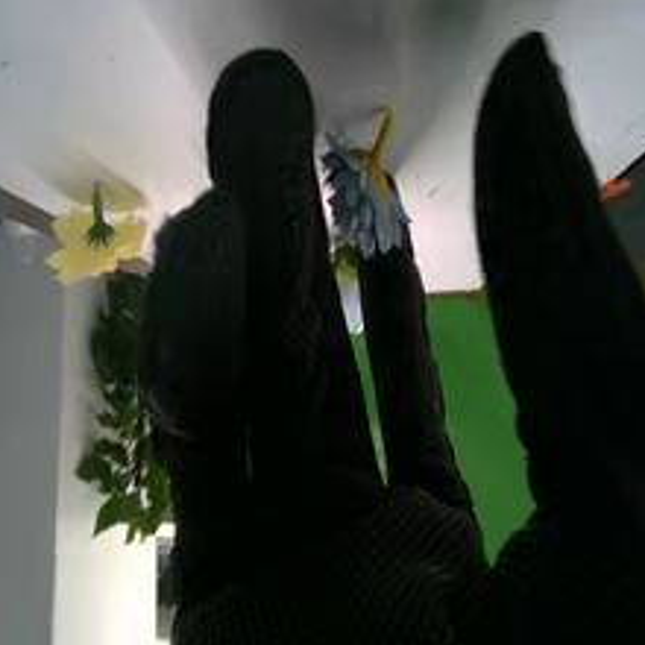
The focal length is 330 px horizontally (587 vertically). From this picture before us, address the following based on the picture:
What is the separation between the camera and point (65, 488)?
2434 millimetres

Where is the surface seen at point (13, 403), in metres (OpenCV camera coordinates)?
(-2.187, 0.321, 2.373)

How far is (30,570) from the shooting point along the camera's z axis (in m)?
2.321

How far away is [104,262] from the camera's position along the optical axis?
163 mm

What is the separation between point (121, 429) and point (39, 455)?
1.665ft

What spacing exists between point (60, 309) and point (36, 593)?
111.1cm

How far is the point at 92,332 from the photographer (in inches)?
103.34

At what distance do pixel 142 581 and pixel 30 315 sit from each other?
1.631 metres

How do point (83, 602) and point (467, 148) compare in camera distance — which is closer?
point (467, 148)

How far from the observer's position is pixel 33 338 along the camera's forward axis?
2401mm

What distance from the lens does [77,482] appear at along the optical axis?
251.8cm

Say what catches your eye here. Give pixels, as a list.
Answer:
- blue flower (362,197)

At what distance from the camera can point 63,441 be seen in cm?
241.3

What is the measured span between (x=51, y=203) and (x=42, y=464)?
2.913 m

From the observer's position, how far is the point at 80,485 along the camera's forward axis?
2.536 metres

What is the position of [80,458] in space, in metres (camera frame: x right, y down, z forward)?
(-1.841, 0.584, 2.543)

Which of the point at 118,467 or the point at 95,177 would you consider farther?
the point at 118,467

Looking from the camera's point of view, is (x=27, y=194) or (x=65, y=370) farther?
(x=65, y=370)
